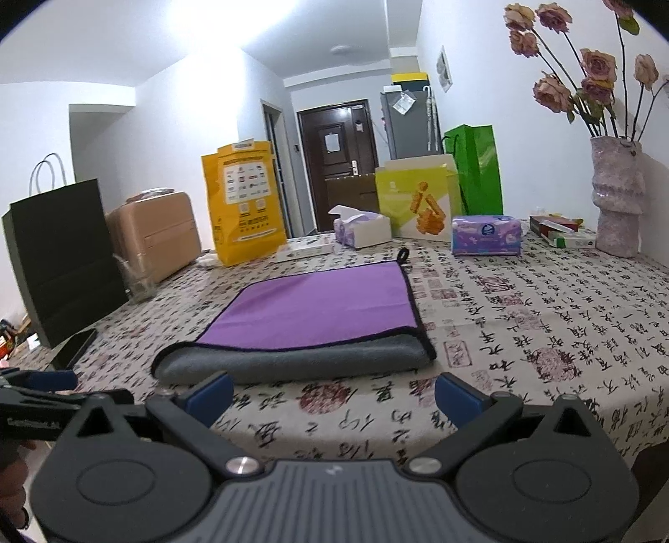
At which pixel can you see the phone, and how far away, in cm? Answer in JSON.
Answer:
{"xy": [77, 347], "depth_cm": 41.3}

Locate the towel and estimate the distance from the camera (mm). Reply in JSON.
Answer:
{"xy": [318, 318], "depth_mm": 402}

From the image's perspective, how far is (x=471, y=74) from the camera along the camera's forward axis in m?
1.356

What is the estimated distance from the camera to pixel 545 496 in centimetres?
3.9

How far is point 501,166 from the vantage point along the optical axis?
4.471 ft

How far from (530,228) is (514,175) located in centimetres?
73.6

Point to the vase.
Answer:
(617, 196)

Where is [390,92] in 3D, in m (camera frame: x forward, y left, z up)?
(2.755, -0.583, 2.239)

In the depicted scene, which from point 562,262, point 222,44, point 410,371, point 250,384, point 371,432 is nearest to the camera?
point 371,432

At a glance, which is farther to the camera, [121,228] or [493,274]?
[121,228]

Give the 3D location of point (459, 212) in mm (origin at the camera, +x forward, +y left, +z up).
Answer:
(645, -279, 201)

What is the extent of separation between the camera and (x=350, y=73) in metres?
3.922

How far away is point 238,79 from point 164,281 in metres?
3.124

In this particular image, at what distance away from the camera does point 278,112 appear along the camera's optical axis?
387.3 centimetres

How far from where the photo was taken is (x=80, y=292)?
0.520m

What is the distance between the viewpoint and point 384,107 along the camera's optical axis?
2850mm

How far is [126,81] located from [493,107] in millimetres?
3806

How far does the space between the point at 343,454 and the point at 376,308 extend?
0.724ft

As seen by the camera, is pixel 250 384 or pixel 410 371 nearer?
pixel 410 371

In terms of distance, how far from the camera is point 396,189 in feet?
2.342
